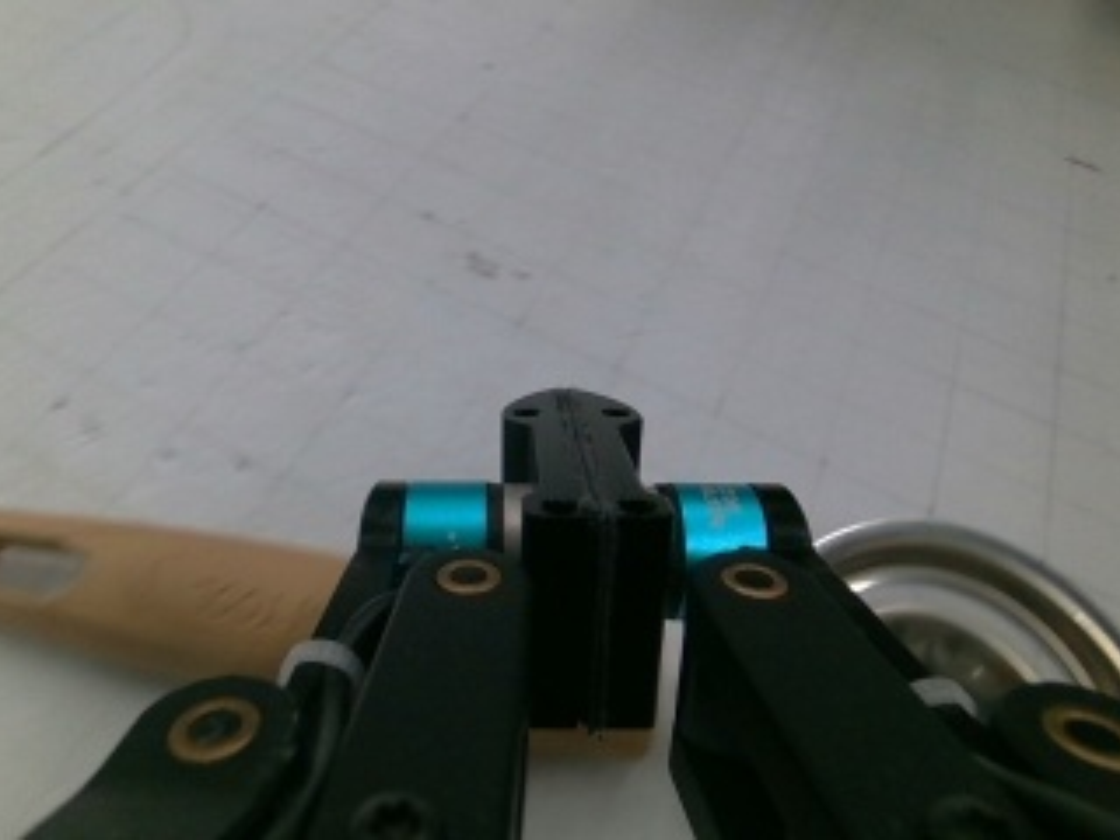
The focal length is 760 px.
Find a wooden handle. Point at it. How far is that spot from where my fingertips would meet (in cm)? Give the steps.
Where the fingertips would meet: at (555, 470), depth ≈ 11.4 cm
Wooden handle: at (194, 603), depth ≈ 10.6 cm
Forward = object depth − fingertip depth = 10.6 − 11.4 = -0.8 cm
Right of the fingertips ≈ -5.1 cm
Down from the fingertips ≈ 1.8 cm
Straight-line distance = √(forward² + right² + down²) = √((-0.8)² + (-5.1)² + 1.8²) = 5.5 cm
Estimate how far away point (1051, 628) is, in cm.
10.6
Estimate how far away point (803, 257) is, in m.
0.197
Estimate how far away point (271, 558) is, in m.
0.111
